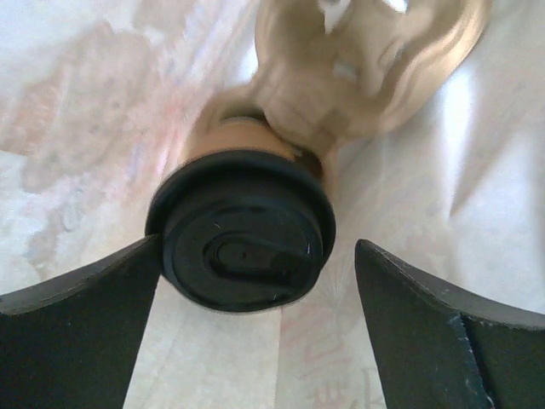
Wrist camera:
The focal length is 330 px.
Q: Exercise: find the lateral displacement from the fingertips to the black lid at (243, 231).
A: Left 0.5 cm.
